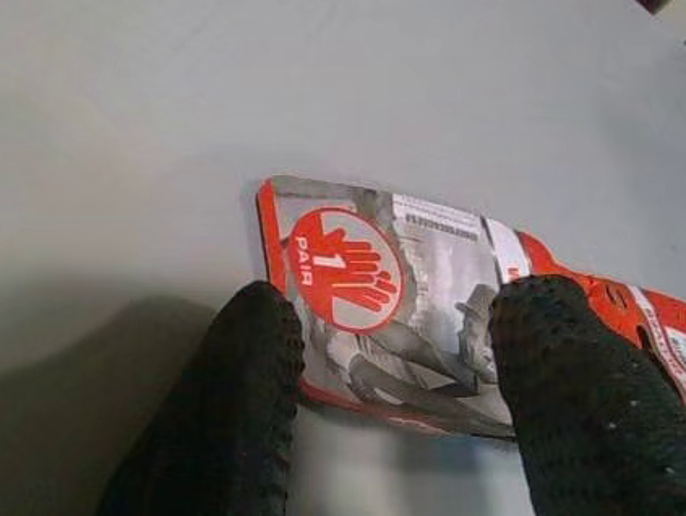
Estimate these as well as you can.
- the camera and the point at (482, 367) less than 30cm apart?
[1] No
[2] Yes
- 2
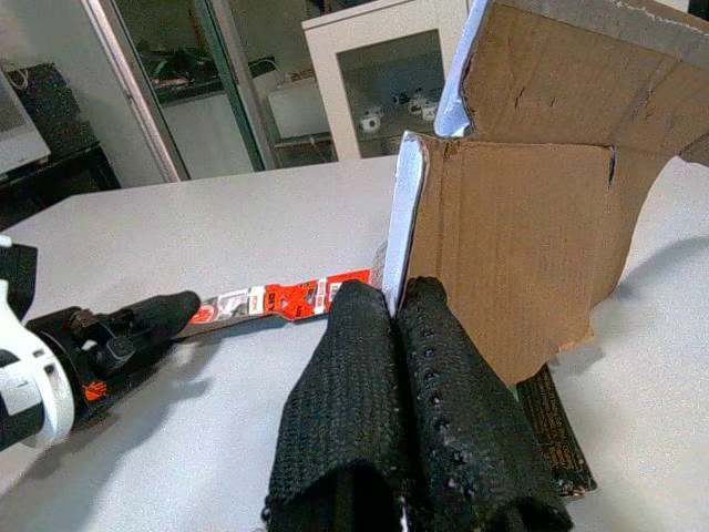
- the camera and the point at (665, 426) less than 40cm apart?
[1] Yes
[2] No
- 1
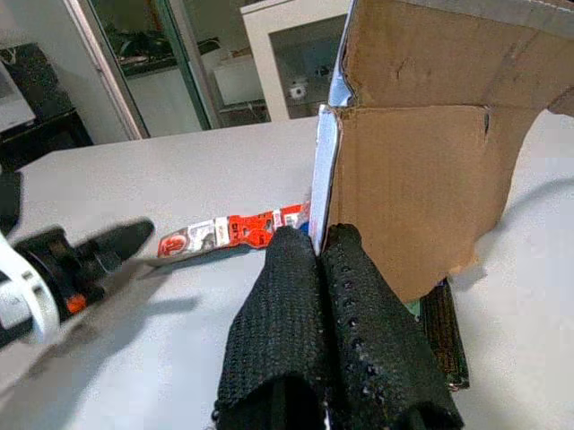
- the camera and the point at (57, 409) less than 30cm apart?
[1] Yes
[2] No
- 1
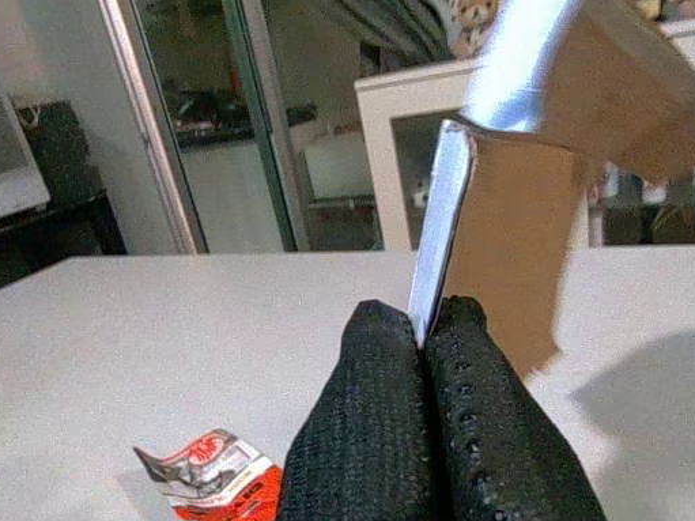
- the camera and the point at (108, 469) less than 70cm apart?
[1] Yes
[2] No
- 1
